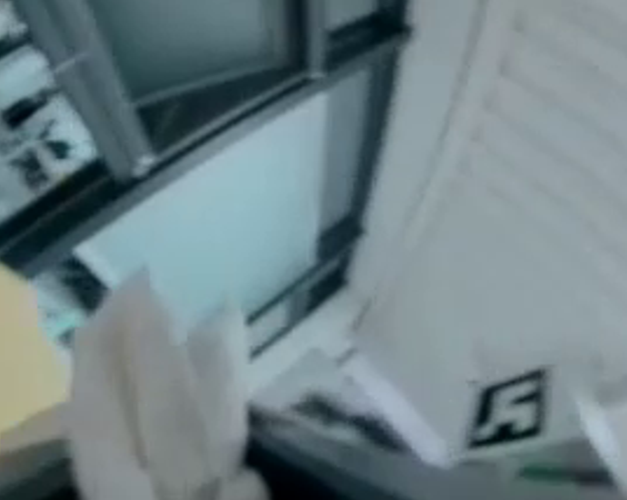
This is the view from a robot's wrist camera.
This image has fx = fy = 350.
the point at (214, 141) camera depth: 45.1 inches
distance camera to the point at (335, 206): 98.6 inches
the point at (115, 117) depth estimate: 32.4 inches
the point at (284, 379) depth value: 117.3 inches
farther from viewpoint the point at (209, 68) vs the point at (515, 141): The point at (515, 141)
